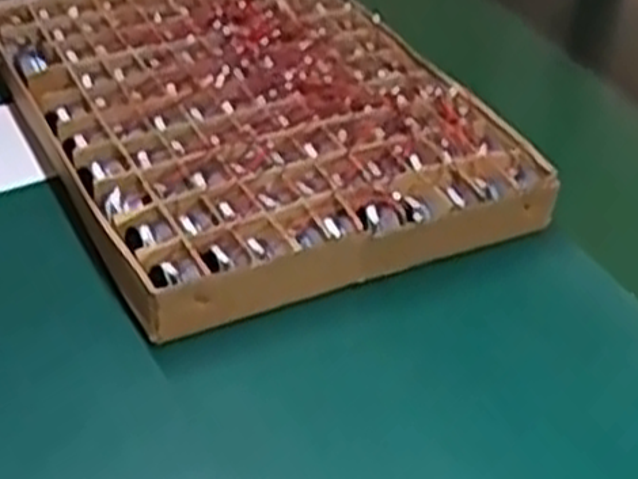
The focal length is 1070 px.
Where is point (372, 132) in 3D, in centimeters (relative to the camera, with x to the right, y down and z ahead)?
(3.8, -7.6, 76.1)

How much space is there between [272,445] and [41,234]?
0.234 metres

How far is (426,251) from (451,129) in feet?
0.395

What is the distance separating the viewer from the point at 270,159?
73.4cm

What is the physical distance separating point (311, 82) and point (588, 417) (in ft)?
1.207

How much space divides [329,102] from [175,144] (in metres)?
0.126

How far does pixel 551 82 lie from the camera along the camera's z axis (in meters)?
1.344

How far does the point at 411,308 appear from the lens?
0.649 m

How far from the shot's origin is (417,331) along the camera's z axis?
0.625 m

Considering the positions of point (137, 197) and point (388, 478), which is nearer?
point (388, 478)

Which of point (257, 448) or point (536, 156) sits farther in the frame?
point (536, 156)

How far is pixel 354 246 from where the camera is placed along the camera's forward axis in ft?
2.190

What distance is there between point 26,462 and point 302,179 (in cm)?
26.4

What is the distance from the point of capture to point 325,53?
86.6cm

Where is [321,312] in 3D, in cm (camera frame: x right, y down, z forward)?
(0.1, 4.5, 66.0)

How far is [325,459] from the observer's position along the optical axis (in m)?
0.555

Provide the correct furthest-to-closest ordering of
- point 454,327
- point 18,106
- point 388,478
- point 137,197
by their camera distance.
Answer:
point 18,106, point 137,197, point 454,327, point 388,478

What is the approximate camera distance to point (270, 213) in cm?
68.1

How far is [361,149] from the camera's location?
2.428 feet

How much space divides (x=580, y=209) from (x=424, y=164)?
0.723m

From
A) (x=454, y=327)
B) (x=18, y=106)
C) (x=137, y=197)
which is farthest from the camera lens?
(x=18, y=106)

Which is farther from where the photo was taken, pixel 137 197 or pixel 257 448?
pixel 137 197

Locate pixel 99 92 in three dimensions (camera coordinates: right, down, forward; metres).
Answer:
(-0.164, -0.109, 0.804)
